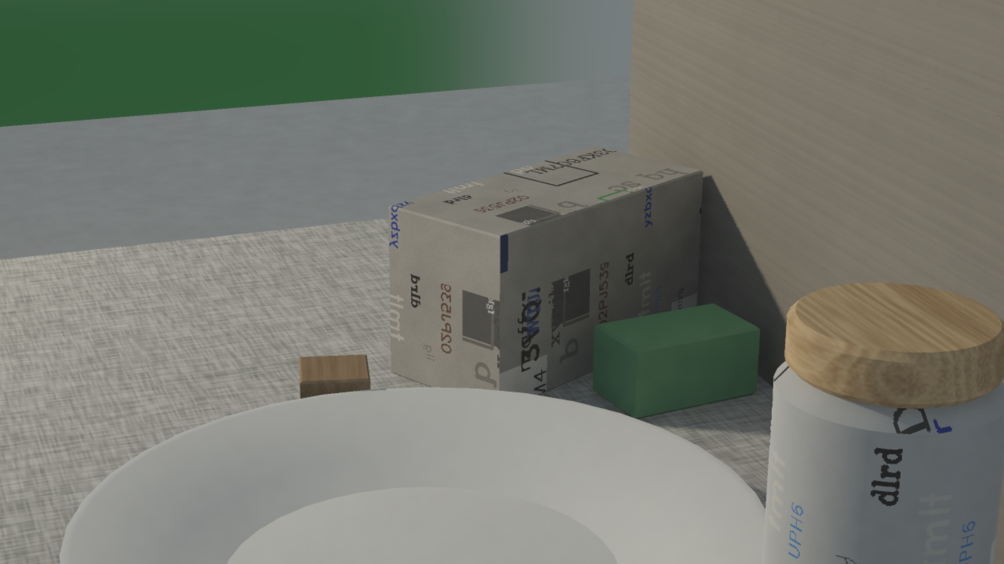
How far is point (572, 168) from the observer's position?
761mm

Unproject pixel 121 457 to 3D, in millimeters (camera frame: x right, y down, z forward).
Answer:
(-144, 66, 649)

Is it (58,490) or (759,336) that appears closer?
(58,490)

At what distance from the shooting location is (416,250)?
2.297 feet

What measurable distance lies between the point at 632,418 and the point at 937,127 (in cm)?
15.2

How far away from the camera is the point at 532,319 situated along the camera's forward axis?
0.693 metres

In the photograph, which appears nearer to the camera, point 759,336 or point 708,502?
point 708,502

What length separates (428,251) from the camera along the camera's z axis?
696mm

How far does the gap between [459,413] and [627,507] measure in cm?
8.5

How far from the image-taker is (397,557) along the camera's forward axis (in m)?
0.567

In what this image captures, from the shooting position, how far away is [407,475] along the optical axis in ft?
2.039

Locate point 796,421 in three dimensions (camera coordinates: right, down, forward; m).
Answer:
(0.076, 0.036, 0.440)

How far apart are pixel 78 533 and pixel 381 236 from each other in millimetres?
389

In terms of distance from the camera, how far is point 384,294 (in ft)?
2.705

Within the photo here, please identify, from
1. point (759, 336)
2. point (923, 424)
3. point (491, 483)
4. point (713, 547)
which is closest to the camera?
point (923, 424)

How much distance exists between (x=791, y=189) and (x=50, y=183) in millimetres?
3856

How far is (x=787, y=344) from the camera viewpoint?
0.448 meters
